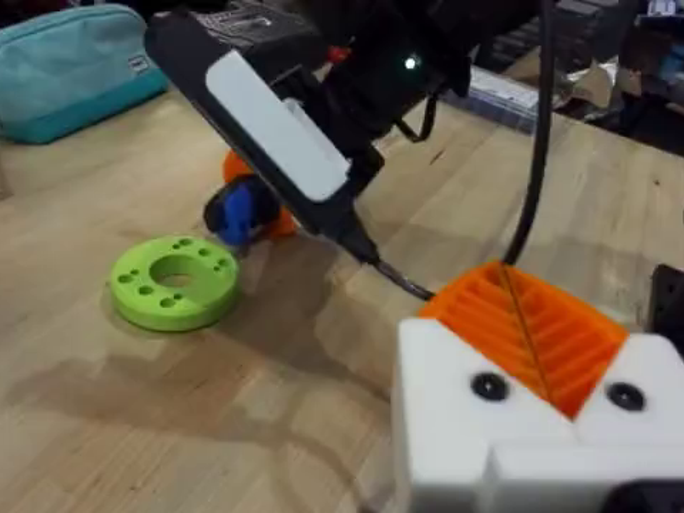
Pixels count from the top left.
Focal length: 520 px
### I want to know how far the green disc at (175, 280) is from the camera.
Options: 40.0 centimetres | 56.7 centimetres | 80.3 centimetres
40.0 centimetres

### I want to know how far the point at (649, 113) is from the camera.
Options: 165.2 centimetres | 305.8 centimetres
165.2 centimetres

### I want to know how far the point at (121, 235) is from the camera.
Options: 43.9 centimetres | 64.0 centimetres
43.9 centimetres

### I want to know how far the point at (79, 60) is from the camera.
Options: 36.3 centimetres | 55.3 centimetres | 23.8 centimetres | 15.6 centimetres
55.3 centimetres

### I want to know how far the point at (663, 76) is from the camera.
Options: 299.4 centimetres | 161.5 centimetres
161.5 centimetres

